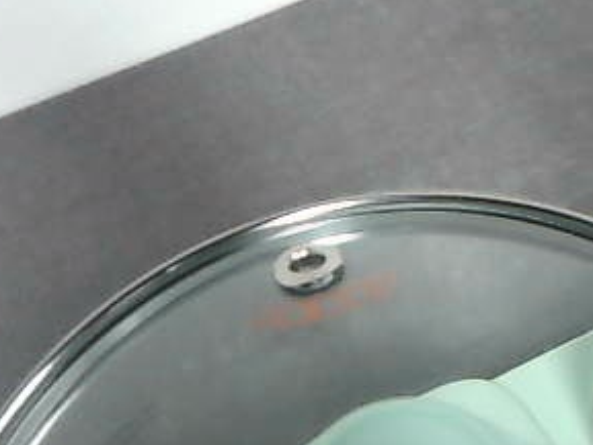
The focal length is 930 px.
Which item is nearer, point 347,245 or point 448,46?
point 347,245

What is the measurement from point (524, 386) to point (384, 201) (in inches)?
10.11

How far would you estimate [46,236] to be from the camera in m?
0.551

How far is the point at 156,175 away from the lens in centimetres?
56.9

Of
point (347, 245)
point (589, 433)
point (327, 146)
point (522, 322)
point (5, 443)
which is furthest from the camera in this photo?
point (327, 146)

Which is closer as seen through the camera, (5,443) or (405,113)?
(5,443)

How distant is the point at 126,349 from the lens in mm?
174

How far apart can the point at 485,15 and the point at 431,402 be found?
540 millimetres

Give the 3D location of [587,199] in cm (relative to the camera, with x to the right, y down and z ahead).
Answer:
(17.0, -1.4, 53.3)

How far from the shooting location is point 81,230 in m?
0.551

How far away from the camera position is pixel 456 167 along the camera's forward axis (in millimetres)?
553

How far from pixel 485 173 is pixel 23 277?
26.8 cm

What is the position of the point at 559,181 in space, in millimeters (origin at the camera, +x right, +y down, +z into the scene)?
(155, -25, 542)

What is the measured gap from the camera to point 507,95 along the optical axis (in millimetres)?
580

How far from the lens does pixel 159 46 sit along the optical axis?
24.37 inches

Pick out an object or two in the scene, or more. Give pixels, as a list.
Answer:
- glass lid [152,413]

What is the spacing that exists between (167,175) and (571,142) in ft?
0.799

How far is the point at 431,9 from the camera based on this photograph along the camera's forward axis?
62.5 centimetres
